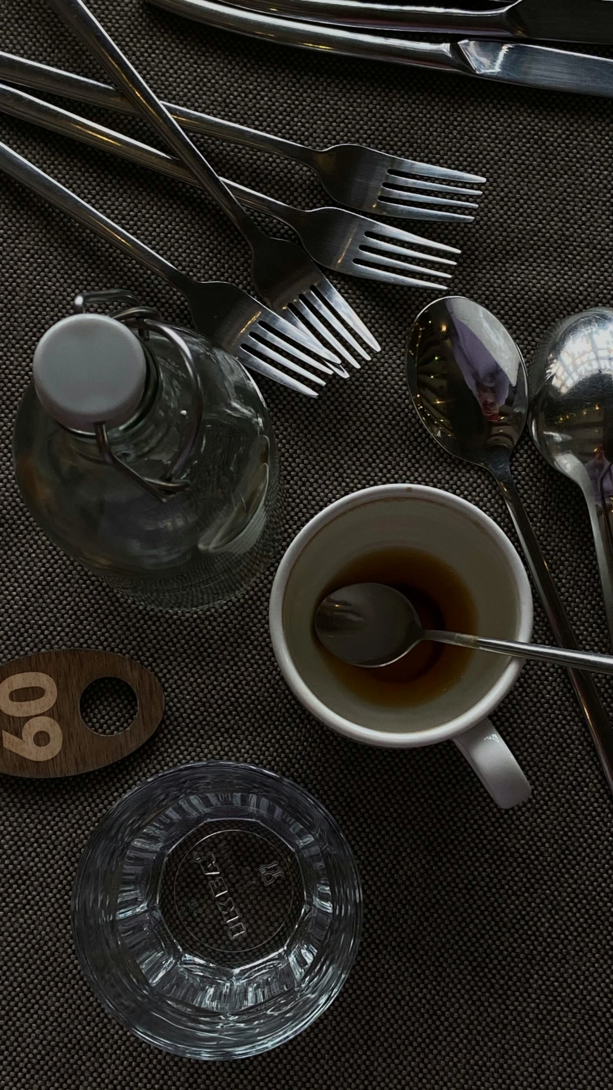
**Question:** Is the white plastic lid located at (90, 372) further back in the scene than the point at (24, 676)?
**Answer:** no

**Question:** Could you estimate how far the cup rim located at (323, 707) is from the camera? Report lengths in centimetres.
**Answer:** roughly 43.2 centimetres

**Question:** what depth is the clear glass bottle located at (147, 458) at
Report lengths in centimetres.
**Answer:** roughly 39.4 centimetres

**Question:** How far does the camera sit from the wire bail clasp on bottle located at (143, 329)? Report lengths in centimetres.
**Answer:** roughly 40.2 centimetres

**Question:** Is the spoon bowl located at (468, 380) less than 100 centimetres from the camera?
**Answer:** yes

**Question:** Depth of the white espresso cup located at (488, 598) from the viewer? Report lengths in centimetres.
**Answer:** roughly 46.4 centimetres

